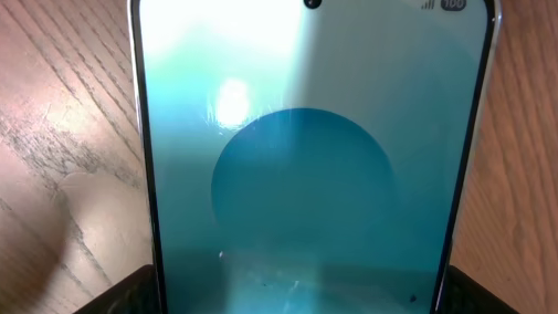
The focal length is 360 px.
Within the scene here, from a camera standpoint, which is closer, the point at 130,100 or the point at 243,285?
the point at 243,285

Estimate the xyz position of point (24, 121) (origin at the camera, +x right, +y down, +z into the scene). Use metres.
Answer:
(-0.139, -0.020, 0.201)

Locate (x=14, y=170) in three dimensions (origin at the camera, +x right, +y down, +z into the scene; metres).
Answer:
(-0.150, 0.008, 0.209)

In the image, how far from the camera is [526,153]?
26.1 centimetres

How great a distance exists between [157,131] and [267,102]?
0.080 ft

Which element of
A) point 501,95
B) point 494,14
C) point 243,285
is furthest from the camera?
point 501,95

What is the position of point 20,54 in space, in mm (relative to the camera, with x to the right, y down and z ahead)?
(-134, -53, 191)

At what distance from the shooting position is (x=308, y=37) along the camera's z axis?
68mm

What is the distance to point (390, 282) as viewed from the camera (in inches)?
3.24

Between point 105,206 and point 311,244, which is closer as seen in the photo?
point 311,244

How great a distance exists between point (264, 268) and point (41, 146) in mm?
182

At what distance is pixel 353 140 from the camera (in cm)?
7.3

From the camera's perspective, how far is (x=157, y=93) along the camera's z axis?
75 mm

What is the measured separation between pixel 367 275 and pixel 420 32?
54mm

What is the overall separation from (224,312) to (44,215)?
0.599 ft

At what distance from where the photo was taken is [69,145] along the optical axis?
20.9 cm

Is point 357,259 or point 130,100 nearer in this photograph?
point 357,259

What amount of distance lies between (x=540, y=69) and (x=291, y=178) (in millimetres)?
253

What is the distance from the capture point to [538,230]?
28.8 cm

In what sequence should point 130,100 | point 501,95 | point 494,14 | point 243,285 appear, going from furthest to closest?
point 501,95
point 130,100
point 243,285
point 494,14

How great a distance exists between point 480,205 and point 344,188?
0.793 feet

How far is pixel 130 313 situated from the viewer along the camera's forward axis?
0.069m

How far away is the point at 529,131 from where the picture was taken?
0.839ft
